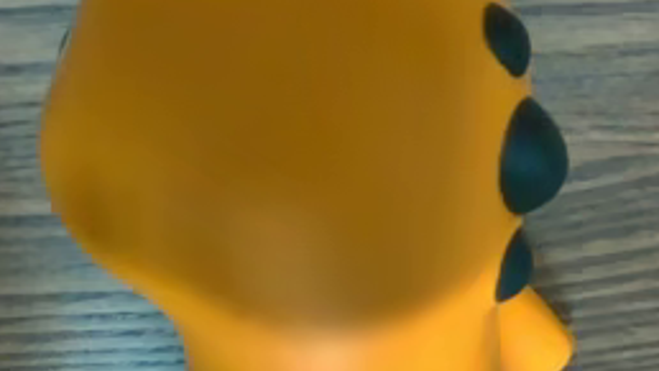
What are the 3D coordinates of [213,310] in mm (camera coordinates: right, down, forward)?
(-14, 15, 95)

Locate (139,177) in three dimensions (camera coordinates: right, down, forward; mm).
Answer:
(-22, -1, 95)

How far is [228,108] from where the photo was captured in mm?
92

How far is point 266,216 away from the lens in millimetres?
91

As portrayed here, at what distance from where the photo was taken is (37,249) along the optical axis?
0.158 metres

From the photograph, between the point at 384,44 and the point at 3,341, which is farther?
the point at 3,341

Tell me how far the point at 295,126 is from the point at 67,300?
9.0 centimetres

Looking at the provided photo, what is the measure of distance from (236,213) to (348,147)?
0.047ft

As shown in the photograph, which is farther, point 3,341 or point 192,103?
point 3,341

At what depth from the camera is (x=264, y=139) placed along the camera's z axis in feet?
0.301

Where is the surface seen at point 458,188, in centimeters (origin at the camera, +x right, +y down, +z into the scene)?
(1.4, 0.0, 9.4)

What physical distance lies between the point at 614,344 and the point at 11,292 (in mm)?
122

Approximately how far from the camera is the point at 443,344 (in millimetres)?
99

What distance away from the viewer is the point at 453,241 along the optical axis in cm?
9.4

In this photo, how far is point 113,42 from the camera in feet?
0.317

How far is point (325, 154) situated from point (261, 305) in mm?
18

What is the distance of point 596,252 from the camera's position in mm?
163

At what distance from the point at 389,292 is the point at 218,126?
0.087 ft

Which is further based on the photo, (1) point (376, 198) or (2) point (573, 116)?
(2) point (573, 116)

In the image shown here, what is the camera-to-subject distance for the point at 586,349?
169mm
